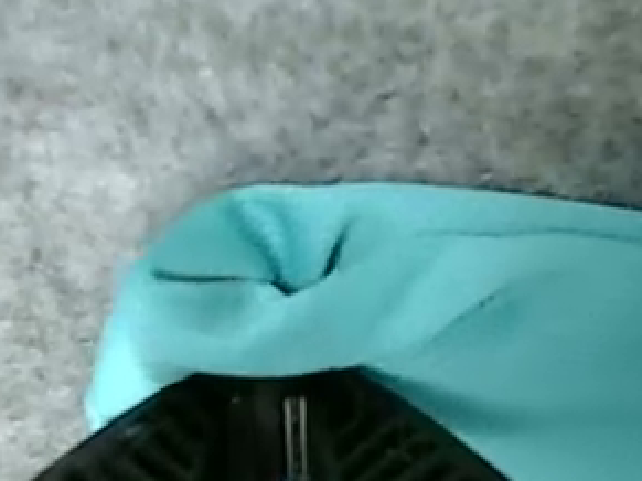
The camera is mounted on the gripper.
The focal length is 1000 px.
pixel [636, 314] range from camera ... 5.1in
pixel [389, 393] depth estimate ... 4.8in
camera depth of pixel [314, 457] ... 4.6in
